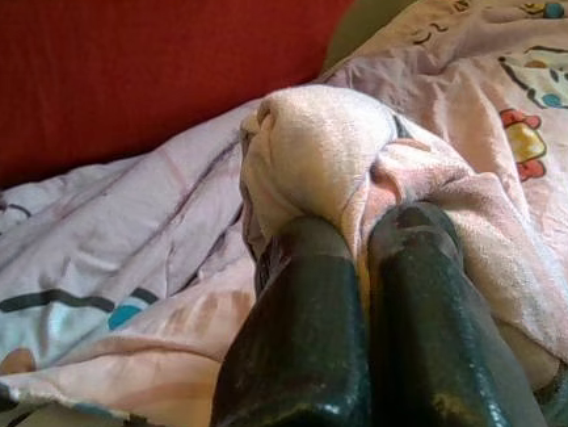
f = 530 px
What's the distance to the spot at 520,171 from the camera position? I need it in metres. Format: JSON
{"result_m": 0.592}

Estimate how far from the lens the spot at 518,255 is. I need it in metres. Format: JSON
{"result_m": 0.100}

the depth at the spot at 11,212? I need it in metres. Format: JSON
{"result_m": 0.443}

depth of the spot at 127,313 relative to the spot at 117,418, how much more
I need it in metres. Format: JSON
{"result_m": 0.076}

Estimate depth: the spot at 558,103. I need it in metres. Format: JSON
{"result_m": 0.690}

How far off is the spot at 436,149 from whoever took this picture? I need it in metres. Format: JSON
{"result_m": 0.122}

